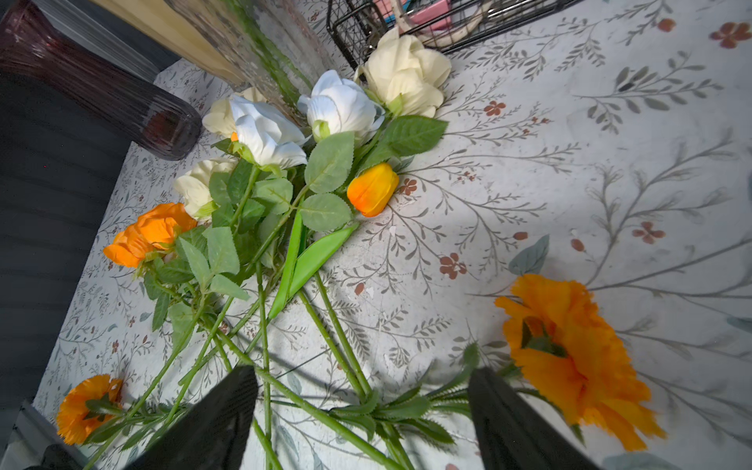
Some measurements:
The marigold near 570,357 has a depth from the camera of 12.4 cm.
